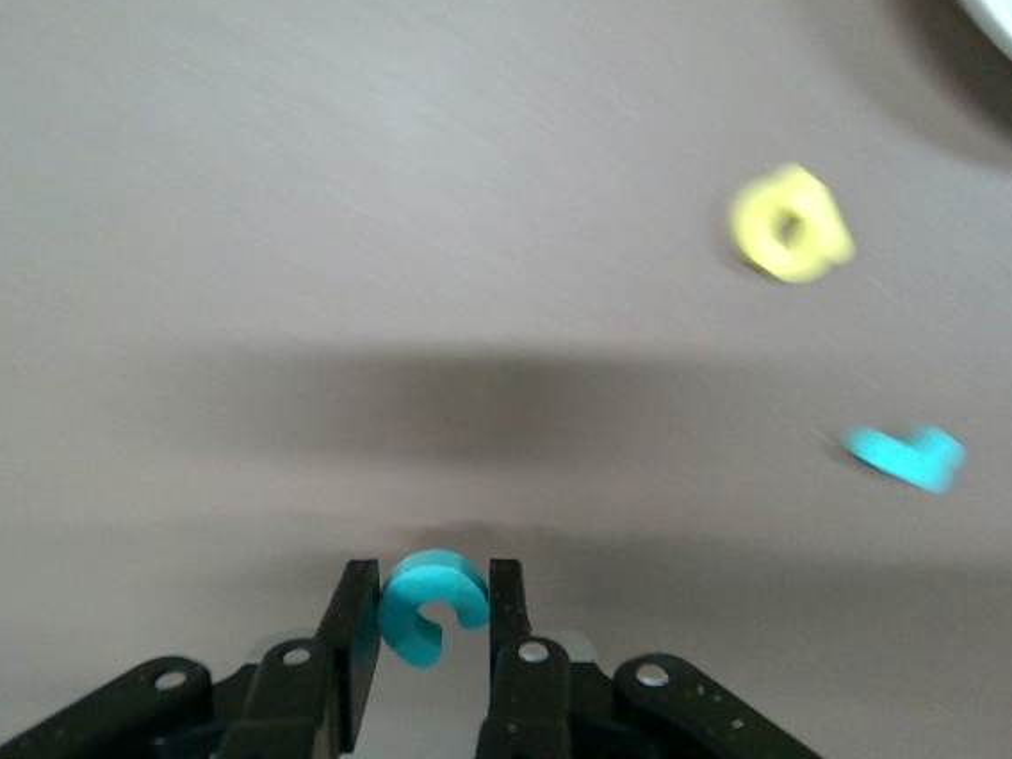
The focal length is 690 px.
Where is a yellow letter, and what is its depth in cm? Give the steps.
Location: (786, 225)
Edge pixels: (763, 179), (812, 278)
Span in the image = √((812 - 763)² + (278 - 179)²) = 110 px
Actual span ≈ 3.1 cm
Depth = focal length · actual span / span in the image = 690 · 3.1 / 110 = 19.4 cm
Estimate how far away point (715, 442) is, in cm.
20.1
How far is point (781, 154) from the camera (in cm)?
19.1
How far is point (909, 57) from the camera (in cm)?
18.8
